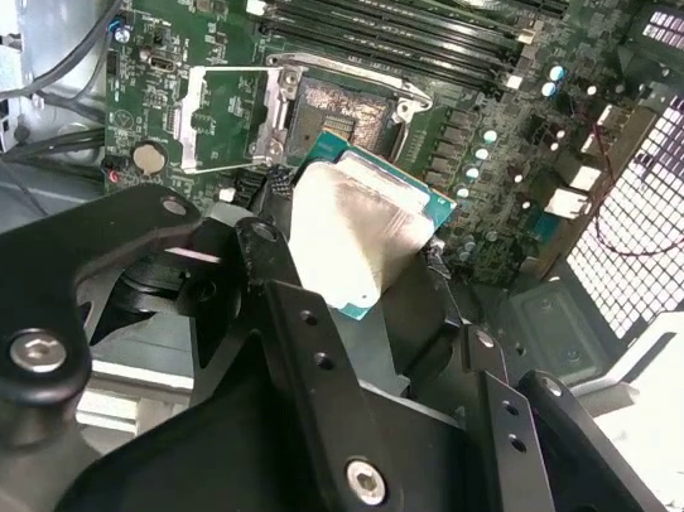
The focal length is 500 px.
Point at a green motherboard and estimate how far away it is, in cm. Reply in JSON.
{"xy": [463, 75], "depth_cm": 29.2}
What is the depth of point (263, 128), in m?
0.304
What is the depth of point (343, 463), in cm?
6.2
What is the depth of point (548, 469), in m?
0.101
